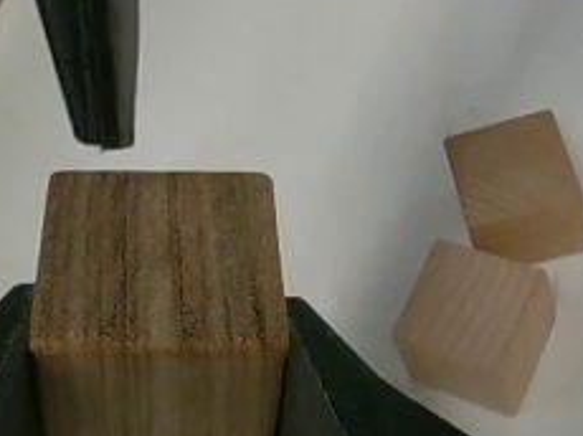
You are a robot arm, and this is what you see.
Carrying the cube located at 477,315 to the wood block located at 158,313 means a horizontal move to the left in the frame.
Pushing the cube located at 477,315 to the wood block located at 158,313 moves it, in depth from the camera, closer
